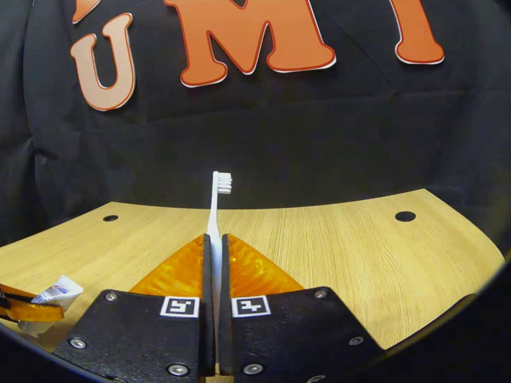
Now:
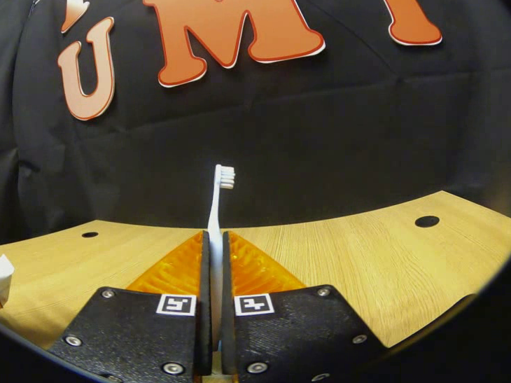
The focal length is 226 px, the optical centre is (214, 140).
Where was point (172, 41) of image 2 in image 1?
[194, 44]
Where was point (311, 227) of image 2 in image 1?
[309, 212]
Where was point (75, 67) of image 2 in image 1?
[91, 59]
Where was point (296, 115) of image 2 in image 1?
[303, 119]
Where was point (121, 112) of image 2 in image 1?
[141, 105]
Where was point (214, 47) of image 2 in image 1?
[235, 54]
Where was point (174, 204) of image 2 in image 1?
[188, 188]
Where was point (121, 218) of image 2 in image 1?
[136, 200]
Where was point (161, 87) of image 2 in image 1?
[183, 86]
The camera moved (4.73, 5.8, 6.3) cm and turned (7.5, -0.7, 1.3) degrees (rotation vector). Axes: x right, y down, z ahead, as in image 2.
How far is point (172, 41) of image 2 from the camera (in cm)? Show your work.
Same point in image 1: (194, 44)
Lens distortion: too large to triangulate
Depth by eye ≈ 45.9 cm
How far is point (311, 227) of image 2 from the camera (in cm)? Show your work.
Same point in image 1: (309, 212)
Lens distortion: too large to triangulate
Depth by eye ≈ 40.6 cm
